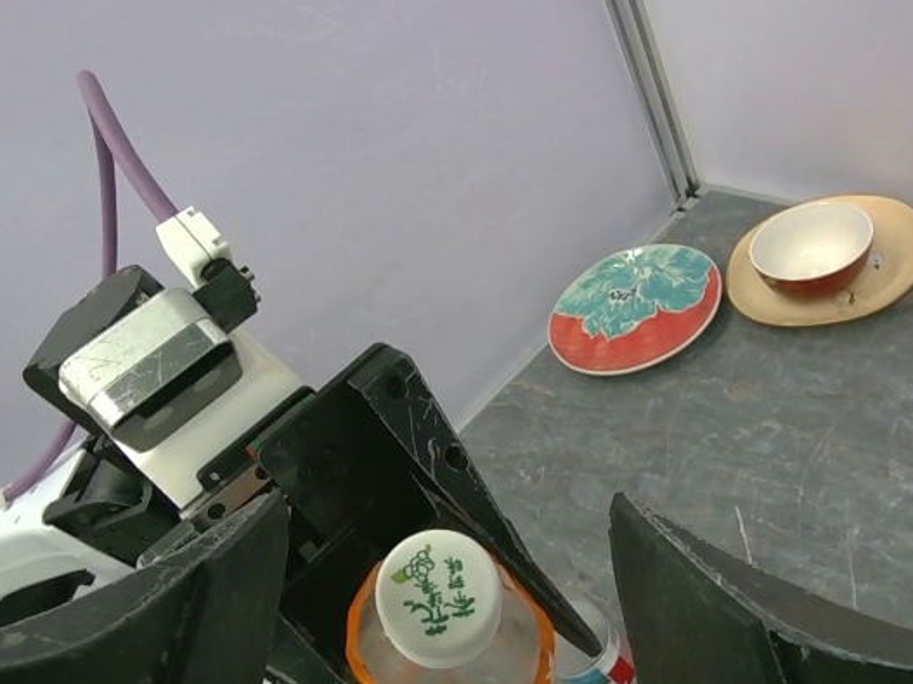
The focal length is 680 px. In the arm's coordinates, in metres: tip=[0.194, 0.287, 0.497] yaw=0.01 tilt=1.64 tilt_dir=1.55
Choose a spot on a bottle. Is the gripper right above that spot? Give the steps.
Bottle: pixel (447, 641)
Spot straight below the gripper: (490, 552)
Error right in the picture ≈ -0.013 m
Error up in the picture ≈ -0.018 m
Picture right, in the arm's axes = (cos(yaw), sin(yaw)) = (cos(0.01), sin(0.01)) = (1.000, 0.010)
Picture up, in the arm's axes = (-sin(yaw), cos(yaw)) = (-0.010, 1.000)
Move = error right * picture right + error up * picture up = -0.013 * (1.000, 0.010) + (-0.018) * (-0.010, 1.000) = (-0.013, -0.018) m
New position = tip + move = (0.194, 0.287) + (-0.013, -0.018) = (0.181, 0.269) m
Distance to move = sqrt((-0.013)^2 + (-0.018)^2) = 0.022 m
Lined up (within 0.02 m)? 0.022 >= 0.02, so no
